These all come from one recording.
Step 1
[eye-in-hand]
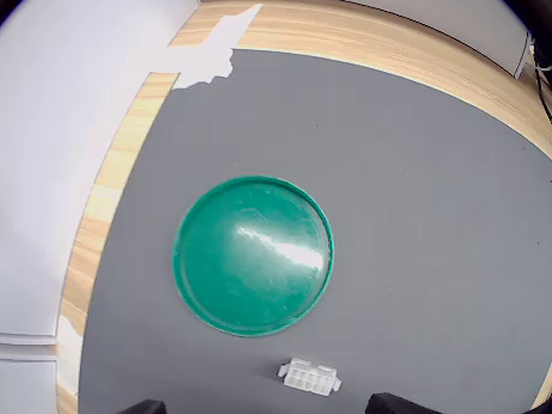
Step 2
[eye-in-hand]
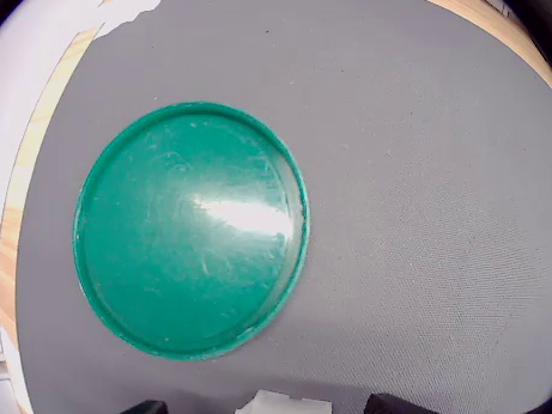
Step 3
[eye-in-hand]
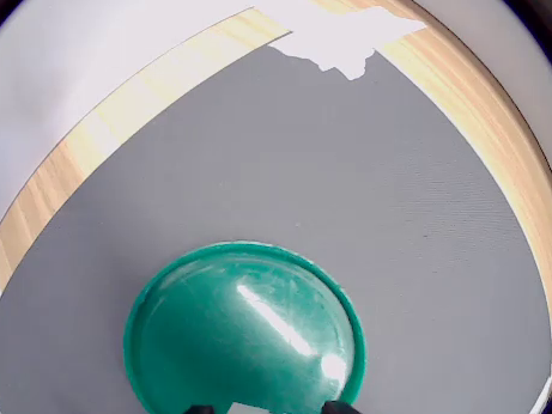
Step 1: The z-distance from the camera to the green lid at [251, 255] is 0.179 metres.
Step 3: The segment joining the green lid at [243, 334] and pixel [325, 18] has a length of 0.166 metres.
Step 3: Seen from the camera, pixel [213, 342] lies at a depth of 0.108 metres.
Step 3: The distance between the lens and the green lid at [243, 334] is 0.109 metres.
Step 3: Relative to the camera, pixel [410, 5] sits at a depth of 0.177 metres.
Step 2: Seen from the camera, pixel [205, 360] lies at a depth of 0.097 metres.
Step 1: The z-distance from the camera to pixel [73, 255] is 0.199 metres.
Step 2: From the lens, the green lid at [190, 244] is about 0.103 metres away.
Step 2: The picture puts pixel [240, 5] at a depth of 0.129 metres.
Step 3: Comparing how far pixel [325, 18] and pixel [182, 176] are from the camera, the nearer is pixel [182, 176].
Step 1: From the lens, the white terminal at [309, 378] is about 0.139 metres away.
